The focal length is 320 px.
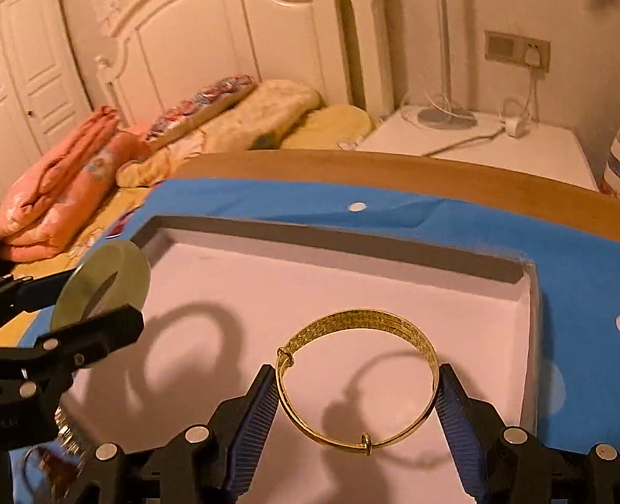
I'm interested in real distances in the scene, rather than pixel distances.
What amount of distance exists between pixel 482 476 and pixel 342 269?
6.07 inches

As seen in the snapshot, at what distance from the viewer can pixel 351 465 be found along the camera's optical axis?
0.117 metres

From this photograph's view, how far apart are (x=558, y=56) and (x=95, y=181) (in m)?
1.385

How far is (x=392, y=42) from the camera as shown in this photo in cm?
76.5

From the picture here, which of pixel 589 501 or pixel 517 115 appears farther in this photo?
pixel 517 115

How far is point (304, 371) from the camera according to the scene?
15.8 cm

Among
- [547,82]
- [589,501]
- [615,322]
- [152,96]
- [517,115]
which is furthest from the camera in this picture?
[152,96]

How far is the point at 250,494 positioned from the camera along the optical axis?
0.379 ft

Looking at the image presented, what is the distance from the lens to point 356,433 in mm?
127

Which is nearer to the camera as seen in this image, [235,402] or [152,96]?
[235,402]

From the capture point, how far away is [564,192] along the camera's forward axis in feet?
0.721

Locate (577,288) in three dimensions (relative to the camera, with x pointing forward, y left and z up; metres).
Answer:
(0.149, -0.163, -0.017)

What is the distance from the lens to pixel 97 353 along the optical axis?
0.365ft

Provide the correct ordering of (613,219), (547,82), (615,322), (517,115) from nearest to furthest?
(615,322) < (613,219) < (547,82) < (517,115)

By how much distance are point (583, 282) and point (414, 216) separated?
4.99 inches

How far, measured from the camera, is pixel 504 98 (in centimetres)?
69.9

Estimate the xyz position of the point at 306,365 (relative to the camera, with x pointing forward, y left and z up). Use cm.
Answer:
(16.0, 0.3, -5.8)

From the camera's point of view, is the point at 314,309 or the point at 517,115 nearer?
the point at 314,309

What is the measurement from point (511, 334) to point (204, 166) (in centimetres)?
39.2

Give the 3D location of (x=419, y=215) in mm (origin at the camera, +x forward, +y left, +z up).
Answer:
(220, -77, 27)

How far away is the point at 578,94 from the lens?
559mm

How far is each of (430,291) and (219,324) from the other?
13.0 cm

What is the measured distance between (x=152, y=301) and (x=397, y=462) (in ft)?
0.669
